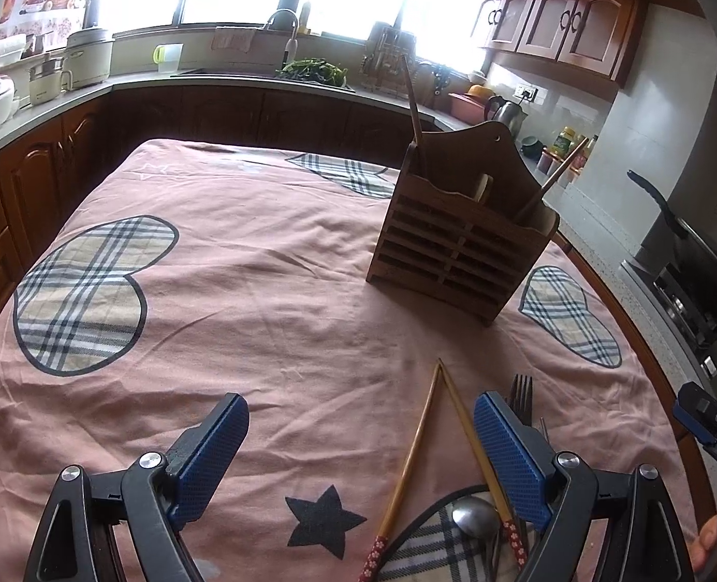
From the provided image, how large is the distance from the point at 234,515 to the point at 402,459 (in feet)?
0.359

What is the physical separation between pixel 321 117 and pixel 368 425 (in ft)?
4.103

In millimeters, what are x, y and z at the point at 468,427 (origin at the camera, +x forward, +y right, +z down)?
(212, 82, 100)

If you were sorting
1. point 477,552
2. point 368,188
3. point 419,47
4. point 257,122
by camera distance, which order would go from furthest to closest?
point 419,47 → point 257,122 → point 368,188 → point 477,552

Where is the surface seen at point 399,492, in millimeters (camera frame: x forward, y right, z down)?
(165, 25, 121)

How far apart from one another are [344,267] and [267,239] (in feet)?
0.277

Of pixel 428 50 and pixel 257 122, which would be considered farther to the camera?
pixel 428 50

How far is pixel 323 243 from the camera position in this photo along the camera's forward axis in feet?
1.105

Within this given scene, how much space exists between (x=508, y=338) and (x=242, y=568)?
0.307m

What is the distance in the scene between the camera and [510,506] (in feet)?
0.548

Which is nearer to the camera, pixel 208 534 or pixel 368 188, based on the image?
pixel 208 534

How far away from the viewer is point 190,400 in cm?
17.1

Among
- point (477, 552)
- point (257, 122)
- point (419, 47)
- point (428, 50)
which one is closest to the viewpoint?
point (477, 552)

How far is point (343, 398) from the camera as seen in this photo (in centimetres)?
20.9

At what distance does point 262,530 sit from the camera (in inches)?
5.02

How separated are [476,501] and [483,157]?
290mm

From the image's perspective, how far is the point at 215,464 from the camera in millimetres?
79

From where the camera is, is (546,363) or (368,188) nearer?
(546,363)

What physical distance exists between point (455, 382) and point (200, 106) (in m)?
1.333

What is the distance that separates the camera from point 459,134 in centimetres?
26.6

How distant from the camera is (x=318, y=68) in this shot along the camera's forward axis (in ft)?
3.931

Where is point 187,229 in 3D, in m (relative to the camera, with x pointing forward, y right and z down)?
(0.295, -0.178, -0.066)

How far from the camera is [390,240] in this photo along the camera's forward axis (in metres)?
0.284
